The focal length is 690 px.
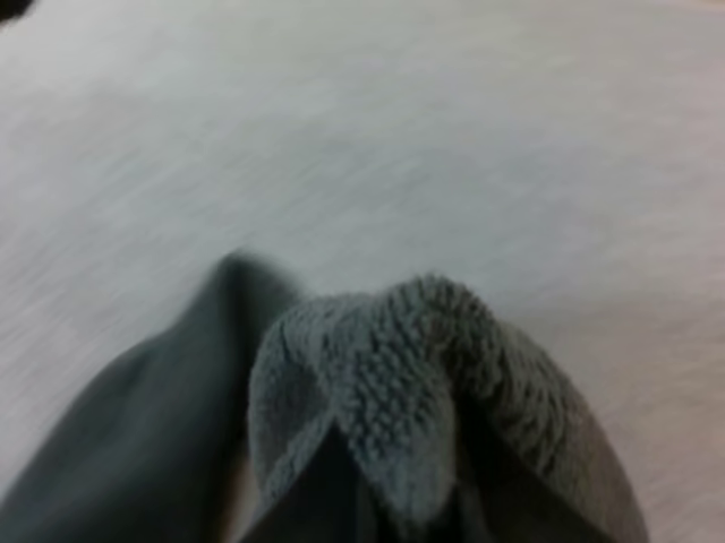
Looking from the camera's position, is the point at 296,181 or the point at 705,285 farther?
the point at 296,181

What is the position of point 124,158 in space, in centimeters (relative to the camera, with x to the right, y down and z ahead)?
(-17.2, -8.6, 48.5)

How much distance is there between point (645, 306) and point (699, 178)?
0.248ft

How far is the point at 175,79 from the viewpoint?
501mm

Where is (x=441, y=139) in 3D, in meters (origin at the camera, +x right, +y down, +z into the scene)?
(0.042, -0.085, 0.413)

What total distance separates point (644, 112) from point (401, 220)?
144 mm

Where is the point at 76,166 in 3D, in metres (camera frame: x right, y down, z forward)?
(-0.210, -0.082, 0.496)

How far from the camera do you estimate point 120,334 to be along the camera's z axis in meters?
0.427

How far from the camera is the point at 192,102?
19.17 inches

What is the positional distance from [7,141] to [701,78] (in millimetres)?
480

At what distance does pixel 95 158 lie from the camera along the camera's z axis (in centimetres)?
49.4

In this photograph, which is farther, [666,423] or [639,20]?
[639,20]

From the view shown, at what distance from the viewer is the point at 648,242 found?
1.154ft

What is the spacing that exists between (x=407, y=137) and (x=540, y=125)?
79 mm

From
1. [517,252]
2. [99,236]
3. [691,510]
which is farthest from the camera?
[99,236]

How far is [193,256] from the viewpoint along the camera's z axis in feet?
1.425

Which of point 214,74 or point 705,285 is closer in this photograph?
point 705,285

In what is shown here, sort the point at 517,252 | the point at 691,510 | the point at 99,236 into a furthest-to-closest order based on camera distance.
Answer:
the point at 99,236, the point at 517,252, the point at 691,510

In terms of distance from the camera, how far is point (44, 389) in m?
0.427

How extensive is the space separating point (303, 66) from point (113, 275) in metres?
0.187

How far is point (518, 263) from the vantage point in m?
0.368

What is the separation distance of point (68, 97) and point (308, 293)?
0.274 meters

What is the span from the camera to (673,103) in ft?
1.236
